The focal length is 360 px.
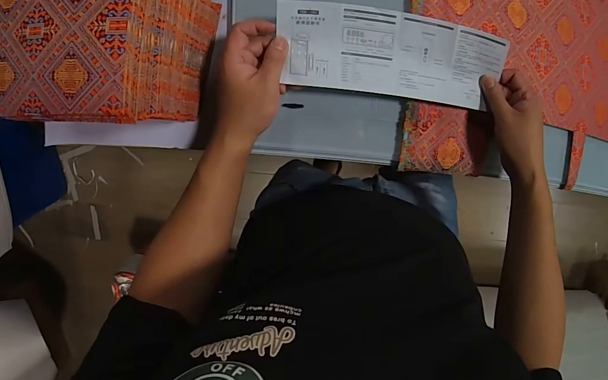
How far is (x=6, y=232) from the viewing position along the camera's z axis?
931 mm

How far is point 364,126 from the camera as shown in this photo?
0.461 meters

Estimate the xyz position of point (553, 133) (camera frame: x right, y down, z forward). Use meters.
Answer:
(0.393, -0.087, 0.458)

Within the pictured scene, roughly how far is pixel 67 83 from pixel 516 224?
50.8cm

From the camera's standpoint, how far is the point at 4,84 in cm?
26.7

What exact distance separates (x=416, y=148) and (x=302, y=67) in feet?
0.581

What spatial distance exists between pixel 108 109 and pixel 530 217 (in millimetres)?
460

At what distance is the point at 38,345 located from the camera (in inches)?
45.15

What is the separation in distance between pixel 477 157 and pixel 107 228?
158.4 cm

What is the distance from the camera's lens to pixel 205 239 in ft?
1.232

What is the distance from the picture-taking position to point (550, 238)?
358 mm

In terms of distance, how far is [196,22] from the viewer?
14.94 inches

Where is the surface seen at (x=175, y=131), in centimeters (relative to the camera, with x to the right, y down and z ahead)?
(-17.6, -8.2, 47.5)

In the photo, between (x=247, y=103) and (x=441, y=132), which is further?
(x=441, y=132)

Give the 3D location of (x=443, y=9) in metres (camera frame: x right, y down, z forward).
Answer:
(0.190, -0.227, 0.401)

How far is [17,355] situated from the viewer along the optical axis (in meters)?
1.035

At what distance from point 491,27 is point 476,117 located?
12.6cm

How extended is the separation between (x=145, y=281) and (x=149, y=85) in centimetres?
20.6

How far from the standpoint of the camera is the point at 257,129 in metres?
0.397
